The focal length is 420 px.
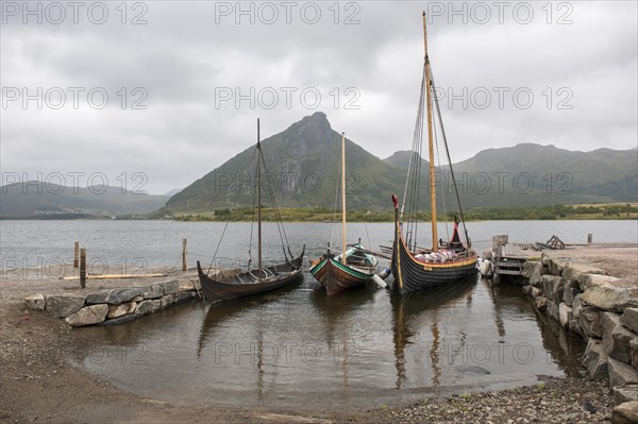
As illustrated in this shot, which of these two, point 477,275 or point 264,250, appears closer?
point 477,275

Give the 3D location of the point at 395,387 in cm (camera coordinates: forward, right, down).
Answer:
(1348, 245, 565)

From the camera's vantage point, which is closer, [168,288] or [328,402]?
[328,402]

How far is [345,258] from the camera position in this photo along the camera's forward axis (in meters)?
32.1

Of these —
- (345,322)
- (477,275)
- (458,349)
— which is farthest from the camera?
(477,275)

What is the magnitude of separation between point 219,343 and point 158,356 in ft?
9.07

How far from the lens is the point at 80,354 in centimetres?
1630

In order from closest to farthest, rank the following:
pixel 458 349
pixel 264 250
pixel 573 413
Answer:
pixel 573 413
pixel 458 349
pixel 264 250

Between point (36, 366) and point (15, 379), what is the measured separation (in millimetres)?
1368

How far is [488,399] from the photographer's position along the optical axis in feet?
39.1

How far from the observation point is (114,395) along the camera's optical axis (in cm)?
1255

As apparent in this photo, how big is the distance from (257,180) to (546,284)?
19627 mm

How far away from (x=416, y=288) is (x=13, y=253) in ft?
194

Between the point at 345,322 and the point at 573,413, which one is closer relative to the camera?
the point at 573,413

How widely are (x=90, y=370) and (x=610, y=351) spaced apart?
56.1 ft

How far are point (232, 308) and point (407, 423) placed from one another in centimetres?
1700

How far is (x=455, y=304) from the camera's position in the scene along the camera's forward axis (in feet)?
89.6

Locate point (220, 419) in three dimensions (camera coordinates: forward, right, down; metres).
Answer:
(10.84, -2.55, 5.37)

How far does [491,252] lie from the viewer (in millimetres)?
40969

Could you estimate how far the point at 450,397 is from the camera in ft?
40.0

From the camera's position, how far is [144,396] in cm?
1264

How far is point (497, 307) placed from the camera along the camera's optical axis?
26188mm

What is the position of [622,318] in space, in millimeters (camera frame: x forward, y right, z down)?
(12320, 8938, 3130)
